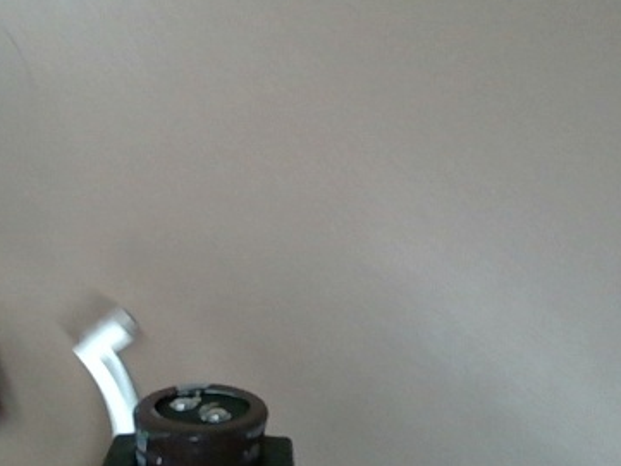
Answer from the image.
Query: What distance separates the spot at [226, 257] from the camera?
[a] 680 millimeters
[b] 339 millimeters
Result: [b] 339 millimeters
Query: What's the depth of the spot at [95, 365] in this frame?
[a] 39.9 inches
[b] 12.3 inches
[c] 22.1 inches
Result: [b] 12.3 inches
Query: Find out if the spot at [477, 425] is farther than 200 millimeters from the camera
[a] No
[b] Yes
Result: [b] Yes
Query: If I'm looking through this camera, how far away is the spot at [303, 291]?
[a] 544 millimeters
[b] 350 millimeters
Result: [b] 350 millimeters
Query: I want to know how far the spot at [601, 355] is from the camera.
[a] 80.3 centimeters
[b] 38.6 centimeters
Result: [b] 38.6 centimeters
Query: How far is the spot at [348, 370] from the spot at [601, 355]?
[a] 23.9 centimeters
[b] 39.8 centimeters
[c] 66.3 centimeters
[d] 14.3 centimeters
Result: [d] 14.3 centimeters
